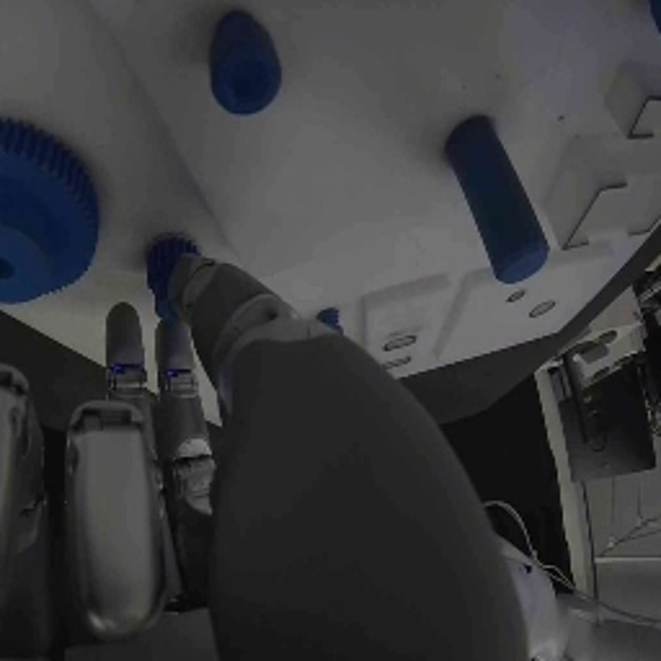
Which sits closer to the camera, the blue gear at (x=3, y=210) or the point at (x=432, y=207), in this frame?
Answer: The blue gear at (x=3, y=210).
Length of the straight line joining the point at (x=432, y=207) and the point at (x=40, y=375)?
Answer: 23.8 cm.
how much further is the point at (x=40, y=375) than the point at (x=287, y=55) from the cam
Answer: 10.3 cm.
At what distance from the camera does the point at (x=145, y=329) appear?
Answer: 16.4 cm.
What's the depth to the point at (x=331, y=251)?
Answer: 14.1 cm.
what is distance of the point at (x=497, y=308) to the camera
Answer: 24.0 cm.
Quick one: depth of the point at (x=73, y=161)?
Answer: 7.9 cm.
how far apart the blue gear at (x=3, y=210) and the point at (x=73, y=161)
Answer: 2.4 cm.
